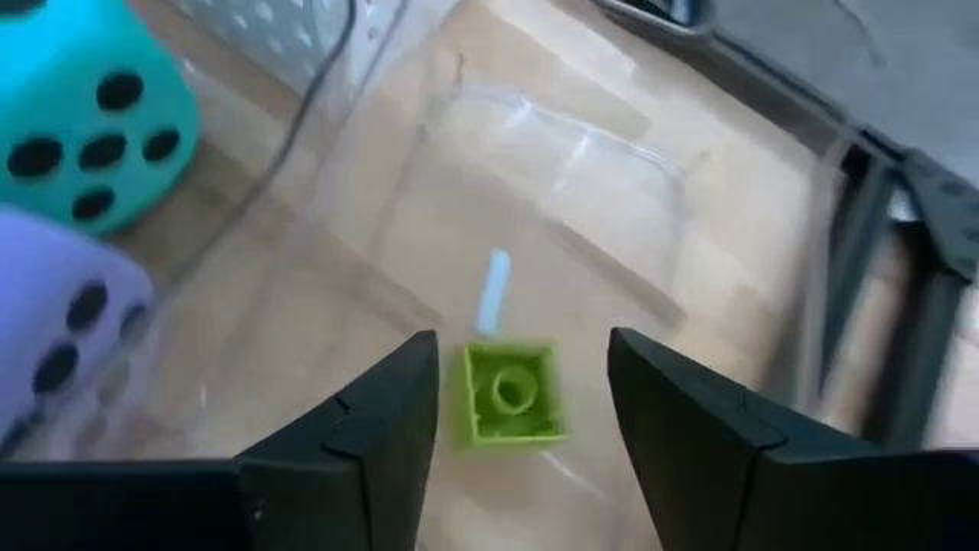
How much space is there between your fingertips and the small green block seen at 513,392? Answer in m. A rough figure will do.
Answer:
About 0.10 metres
